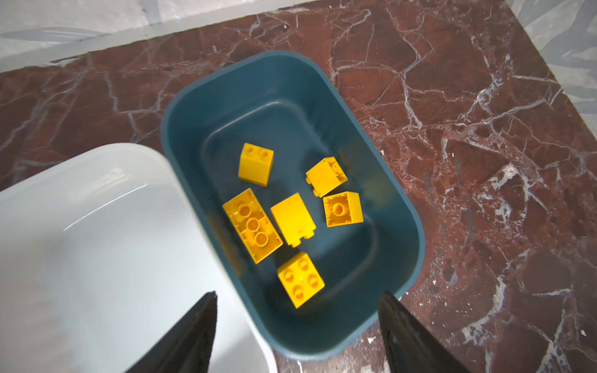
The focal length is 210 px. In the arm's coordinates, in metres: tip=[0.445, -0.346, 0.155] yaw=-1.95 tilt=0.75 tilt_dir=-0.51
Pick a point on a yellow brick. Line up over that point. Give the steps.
Yellow brick: at (253, 227)
Spot straight below the gripper: (282, 278)
Offset right in the picture ~ -0.029 m
Offset up in the picture ~ 0.043 m
Picture right, in the arm's axes = (cos(yaw), sin(yaw)) = (cos(-1.95), sin(-1.95)) = (-0.370, -0.929)
Picture up, in the arm's axes = (-sin(yaw), cos(yaw)) = (0.929, -0.370)
Move = offset right * picture right + offset up * picture up = -0.029 * (-0.370, -0.929) + 0.043 * (0.929, -0.370) = (0.051, 0.011) m
Goal = tip + move = (0.445, -0.346) + (0.051, 0.011) = (0.496, -0.335) m
Length of the move = sqrt(0.051**2 + 0.011**2) = 0.052 m
Lined up already (within 0.02 m)? 0.052 >= 0.02, so no
